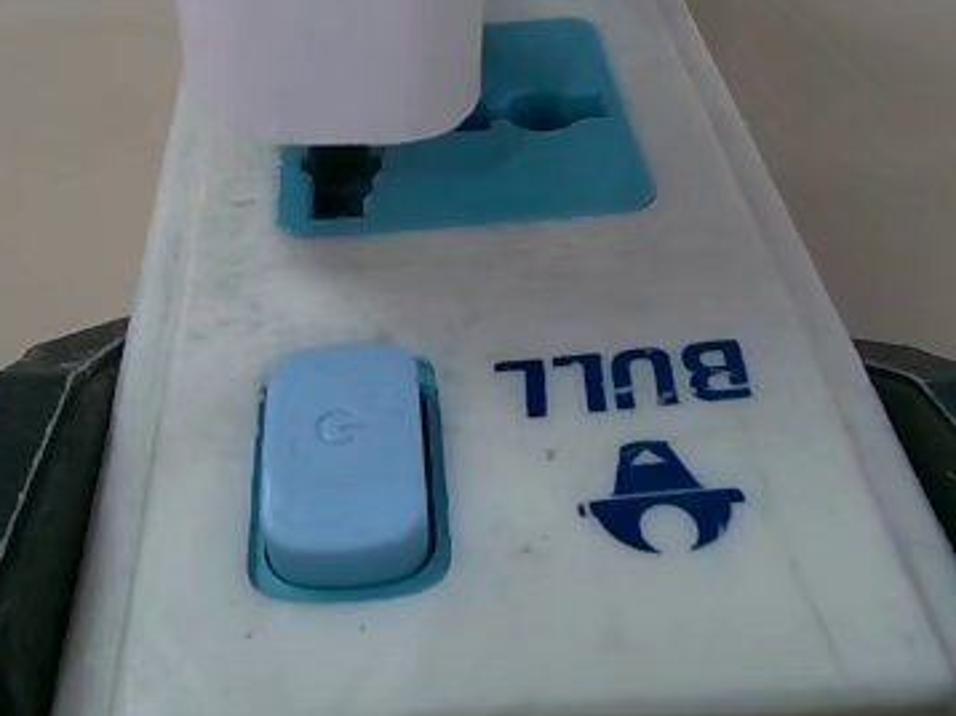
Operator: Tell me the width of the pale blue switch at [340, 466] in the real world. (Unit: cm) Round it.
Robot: 1cm
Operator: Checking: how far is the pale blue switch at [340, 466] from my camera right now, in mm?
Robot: 69mm
